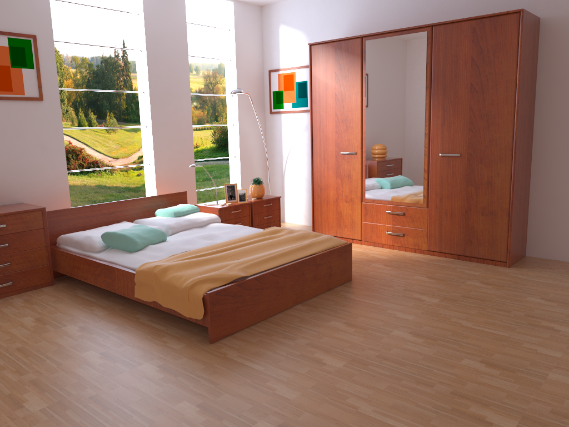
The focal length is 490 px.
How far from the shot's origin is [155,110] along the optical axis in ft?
16.1

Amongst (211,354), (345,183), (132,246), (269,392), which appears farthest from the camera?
(345,183)

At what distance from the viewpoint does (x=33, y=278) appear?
3.75 m

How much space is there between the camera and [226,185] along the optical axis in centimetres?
501

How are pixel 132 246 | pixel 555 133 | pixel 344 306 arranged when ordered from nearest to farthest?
pixel 344 306
pixel 132 246
pixel 555 133

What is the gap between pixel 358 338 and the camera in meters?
2.76

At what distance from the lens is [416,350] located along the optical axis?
2596 millimetres

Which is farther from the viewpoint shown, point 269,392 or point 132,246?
point 132,246

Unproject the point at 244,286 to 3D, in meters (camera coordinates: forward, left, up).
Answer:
(2.89, 0.24, -0.43)

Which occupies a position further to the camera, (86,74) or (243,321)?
(86,74)

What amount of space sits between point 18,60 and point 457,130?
359 centimetres

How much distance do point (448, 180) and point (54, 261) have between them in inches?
131

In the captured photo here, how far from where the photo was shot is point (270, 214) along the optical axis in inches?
209

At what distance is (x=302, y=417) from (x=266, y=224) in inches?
131

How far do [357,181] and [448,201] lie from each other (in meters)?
0.93

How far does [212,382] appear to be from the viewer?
7.64ft

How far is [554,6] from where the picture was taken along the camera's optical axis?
3.92 metres

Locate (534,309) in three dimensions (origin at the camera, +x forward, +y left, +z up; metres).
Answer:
(3.12, -1.58, -0.61)

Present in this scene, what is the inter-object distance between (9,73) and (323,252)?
9.22ft

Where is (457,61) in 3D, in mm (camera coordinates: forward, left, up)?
(4023, -1413, 1241)

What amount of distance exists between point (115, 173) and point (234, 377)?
512cm

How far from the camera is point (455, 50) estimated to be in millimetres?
4024

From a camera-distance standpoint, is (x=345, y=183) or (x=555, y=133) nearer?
(x=555, y=133)
